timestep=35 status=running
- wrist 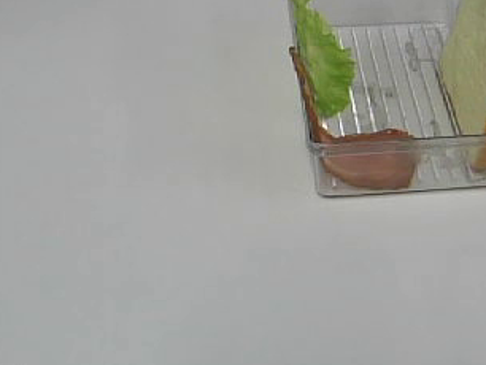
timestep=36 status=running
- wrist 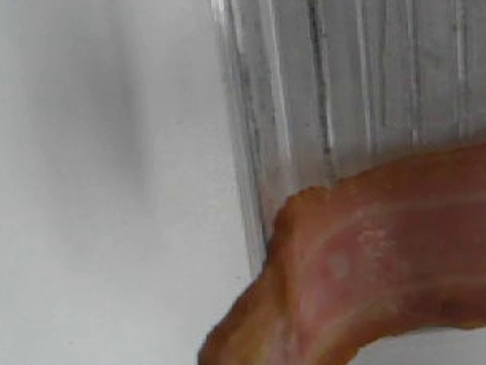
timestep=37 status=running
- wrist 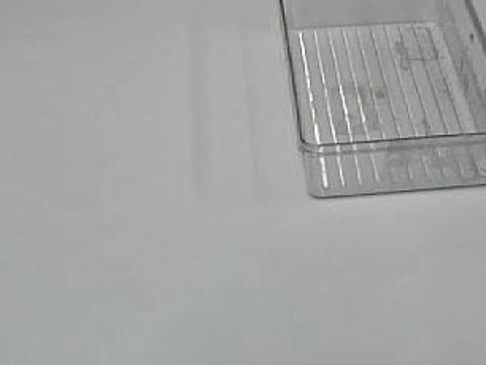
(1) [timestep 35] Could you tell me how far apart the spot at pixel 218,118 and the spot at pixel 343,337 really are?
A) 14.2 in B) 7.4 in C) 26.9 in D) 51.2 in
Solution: B) 7.4 in
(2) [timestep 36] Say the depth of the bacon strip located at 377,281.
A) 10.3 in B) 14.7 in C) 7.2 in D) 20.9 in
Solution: C) 7.2 in
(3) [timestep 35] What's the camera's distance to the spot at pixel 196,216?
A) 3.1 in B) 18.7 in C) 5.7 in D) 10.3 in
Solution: B) 18.7 in
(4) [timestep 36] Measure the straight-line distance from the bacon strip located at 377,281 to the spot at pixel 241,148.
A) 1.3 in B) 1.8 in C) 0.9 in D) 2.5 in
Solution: B) 1.8 in
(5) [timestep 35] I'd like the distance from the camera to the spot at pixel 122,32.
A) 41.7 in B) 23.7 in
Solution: B) 23.7 in
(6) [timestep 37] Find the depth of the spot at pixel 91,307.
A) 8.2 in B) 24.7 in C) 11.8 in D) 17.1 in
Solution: D) 17.1 in
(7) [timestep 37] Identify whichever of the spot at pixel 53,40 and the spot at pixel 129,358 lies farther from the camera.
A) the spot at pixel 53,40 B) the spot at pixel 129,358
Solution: A) the spot at pixel 53,40
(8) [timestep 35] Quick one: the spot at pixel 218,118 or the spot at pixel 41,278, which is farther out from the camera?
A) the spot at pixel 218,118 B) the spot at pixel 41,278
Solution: A) the spot at pixel 218,118
